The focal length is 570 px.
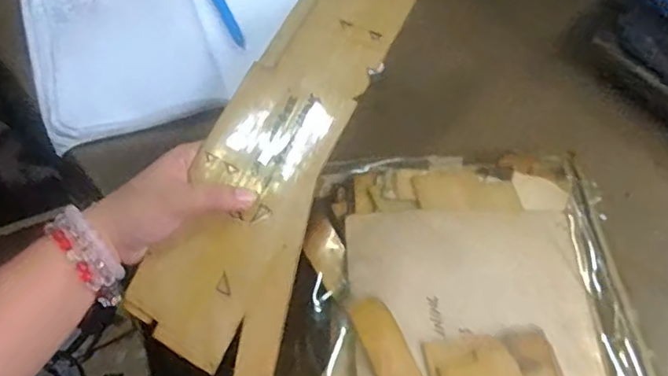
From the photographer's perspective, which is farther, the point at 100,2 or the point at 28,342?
the point at 100,2

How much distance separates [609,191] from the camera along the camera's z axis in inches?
18.06

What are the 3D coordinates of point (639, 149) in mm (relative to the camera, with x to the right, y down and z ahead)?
(257, -33, 498)

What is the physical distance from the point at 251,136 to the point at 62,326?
6.93 inches

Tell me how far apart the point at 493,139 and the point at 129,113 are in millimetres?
324

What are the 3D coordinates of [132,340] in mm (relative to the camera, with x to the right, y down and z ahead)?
(-387, 292, 1057)

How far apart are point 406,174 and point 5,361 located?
29.7cm

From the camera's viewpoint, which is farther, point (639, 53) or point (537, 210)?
point (639, 53)

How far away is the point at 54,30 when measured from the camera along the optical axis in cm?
50.3

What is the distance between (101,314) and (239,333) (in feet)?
2.656

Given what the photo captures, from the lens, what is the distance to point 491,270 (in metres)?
0.395

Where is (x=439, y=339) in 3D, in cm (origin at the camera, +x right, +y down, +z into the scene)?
(6.7, 9.7, 36.7)

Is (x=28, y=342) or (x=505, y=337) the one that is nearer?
(x=28, y=342)

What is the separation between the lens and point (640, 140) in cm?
50.1

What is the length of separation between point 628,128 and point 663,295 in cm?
15.2

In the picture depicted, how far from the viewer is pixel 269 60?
409mm

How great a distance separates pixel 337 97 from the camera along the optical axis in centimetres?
39.1

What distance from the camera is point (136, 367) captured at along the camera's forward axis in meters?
1.039

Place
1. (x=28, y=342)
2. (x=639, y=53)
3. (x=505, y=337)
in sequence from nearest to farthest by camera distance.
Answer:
(x=28, y=342) < (x=505, y=337) < (x=639, y=53)

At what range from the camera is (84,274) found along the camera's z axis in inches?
14.11

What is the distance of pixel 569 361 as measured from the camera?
1.223 ft

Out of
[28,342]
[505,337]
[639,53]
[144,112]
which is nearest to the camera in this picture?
[28,342]

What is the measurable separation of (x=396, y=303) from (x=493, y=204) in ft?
0.359
